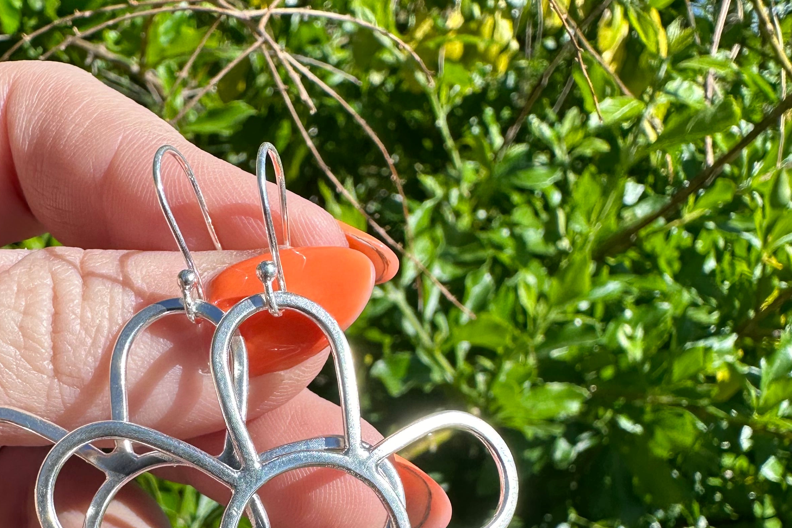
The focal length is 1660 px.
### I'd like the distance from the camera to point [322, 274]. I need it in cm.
Approximately 18.0 centimeters.

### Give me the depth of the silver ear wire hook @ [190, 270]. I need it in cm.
The depth is 18.0 centimeters.

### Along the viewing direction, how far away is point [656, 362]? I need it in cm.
Around 25.2 centimeters.

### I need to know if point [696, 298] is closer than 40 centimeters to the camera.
Yep.

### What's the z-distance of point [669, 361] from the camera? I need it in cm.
The depth is 24.8 centimeters.

